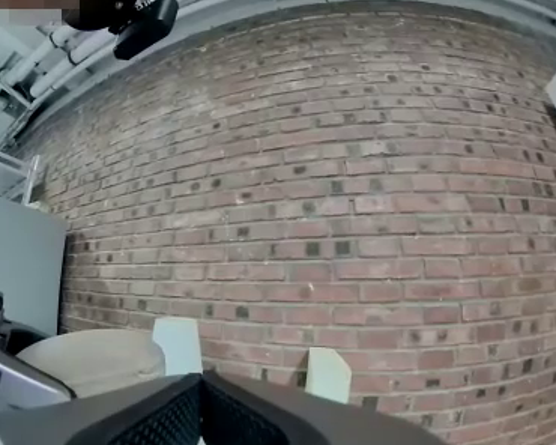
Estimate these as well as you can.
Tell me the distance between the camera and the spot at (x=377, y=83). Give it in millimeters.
~778 mm
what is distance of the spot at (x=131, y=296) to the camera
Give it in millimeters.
~652 mm
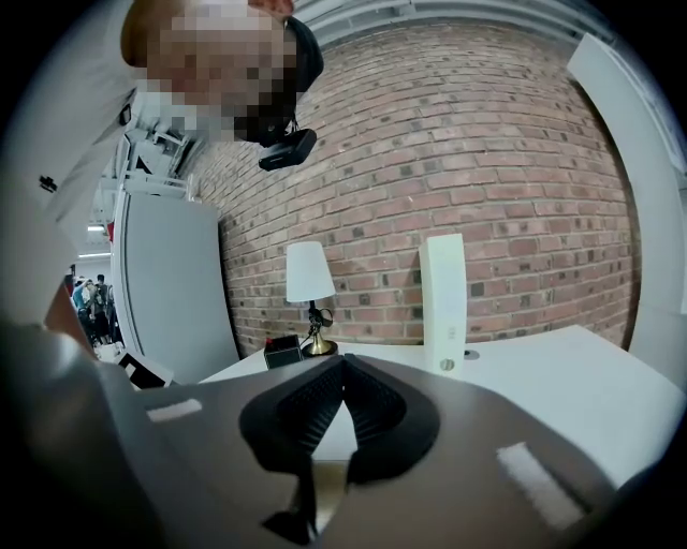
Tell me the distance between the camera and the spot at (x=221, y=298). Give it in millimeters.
~785 mm
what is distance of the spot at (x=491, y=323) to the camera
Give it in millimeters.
~401 mm
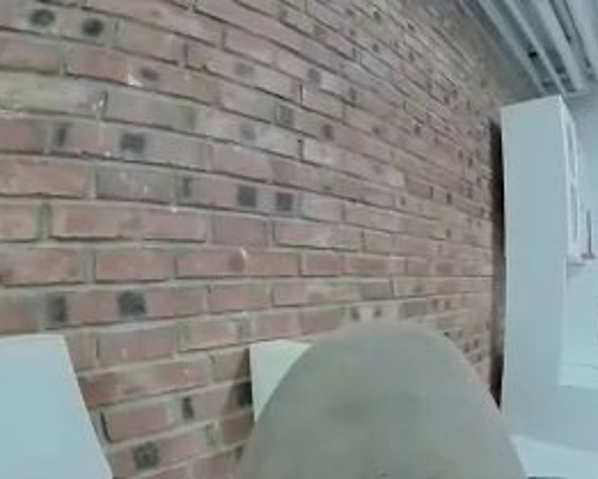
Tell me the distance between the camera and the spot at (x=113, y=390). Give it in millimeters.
~462 mm
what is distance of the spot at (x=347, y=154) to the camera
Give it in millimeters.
~798 mm
